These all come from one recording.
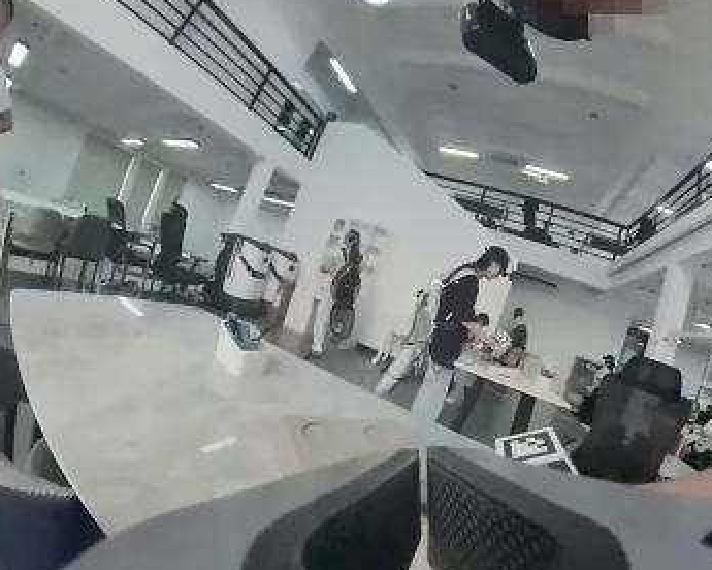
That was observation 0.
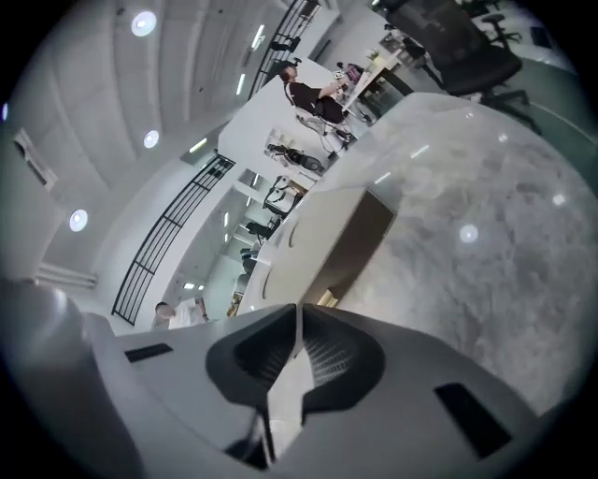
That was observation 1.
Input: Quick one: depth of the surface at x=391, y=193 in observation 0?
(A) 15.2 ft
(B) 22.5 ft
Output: A
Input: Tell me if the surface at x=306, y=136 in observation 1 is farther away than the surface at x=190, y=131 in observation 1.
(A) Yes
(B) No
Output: B
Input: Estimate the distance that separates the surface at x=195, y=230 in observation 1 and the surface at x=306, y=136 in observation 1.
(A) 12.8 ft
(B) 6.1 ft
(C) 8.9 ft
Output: A
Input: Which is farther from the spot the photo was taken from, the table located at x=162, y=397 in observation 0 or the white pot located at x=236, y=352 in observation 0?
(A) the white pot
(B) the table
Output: A
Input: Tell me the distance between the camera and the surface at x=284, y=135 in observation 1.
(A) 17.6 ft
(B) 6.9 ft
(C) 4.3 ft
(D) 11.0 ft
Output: D
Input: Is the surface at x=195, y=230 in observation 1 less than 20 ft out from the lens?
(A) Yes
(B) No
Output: A
